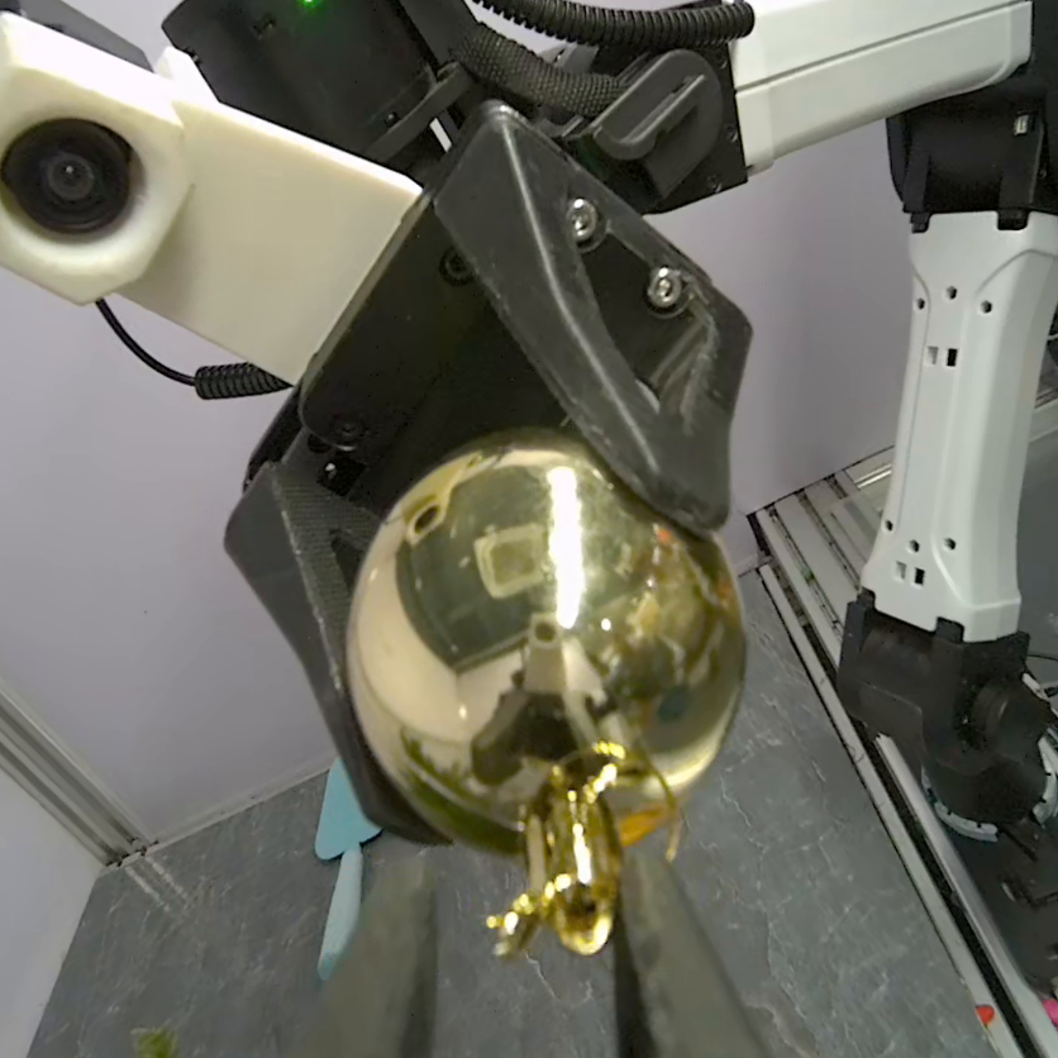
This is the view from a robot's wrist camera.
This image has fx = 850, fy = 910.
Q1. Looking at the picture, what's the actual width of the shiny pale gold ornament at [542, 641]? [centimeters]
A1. 5 cm.

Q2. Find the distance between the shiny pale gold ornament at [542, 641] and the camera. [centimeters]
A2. 10 cm.

